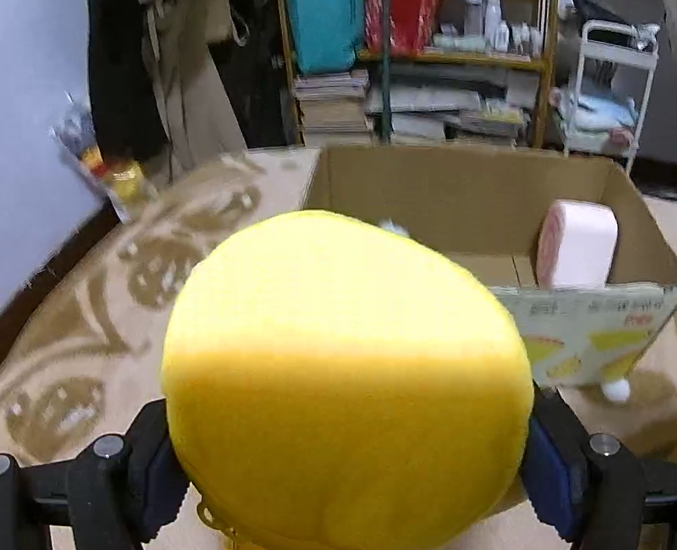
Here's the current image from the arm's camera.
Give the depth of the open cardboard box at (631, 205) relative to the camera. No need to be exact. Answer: 10 inches
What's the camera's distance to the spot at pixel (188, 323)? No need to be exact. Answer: 3 inches
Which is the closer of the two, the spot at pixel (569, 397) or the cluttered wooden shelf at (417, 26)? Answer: the spot at pixel (569, 397)
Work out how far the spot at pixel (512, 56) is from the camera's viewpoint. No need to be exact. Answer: 36 inches
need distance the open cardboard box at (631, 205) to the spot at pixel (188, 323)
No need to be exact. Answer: 12 inches
